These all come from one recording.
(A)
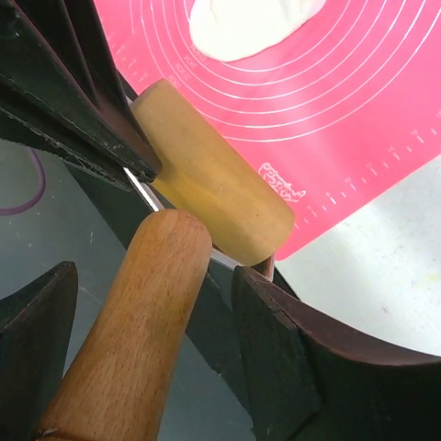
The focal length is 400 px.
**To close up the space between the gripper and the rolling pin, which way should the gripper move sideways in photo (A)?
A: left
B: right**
A

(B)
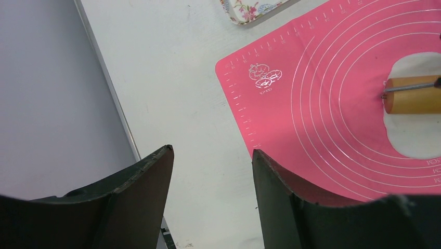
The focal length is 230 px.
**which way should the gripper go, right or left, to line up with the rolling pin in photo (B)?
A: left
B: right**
B

